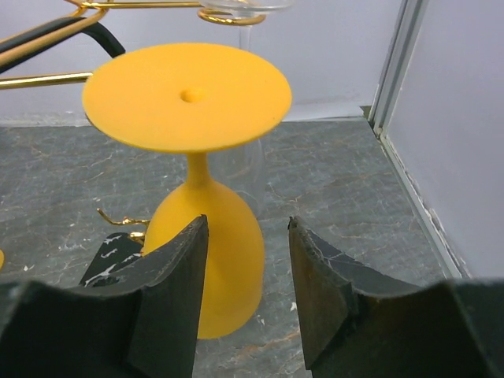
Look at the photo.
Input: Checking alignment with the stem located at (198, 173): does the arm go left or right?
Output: left
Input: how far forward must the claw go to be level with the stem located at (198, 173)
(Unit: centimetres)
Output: 1.9 cm
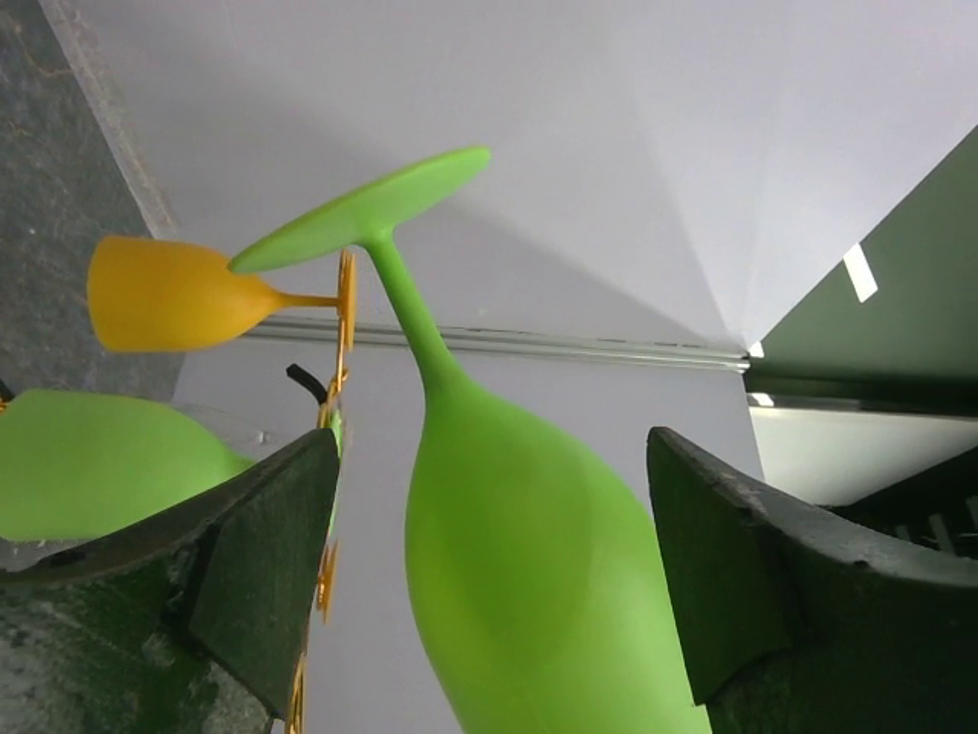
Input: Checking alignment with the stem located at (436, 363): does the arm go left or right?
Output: left
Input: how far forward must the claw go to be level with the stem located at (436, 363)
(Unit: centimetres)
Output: 3.1 cm
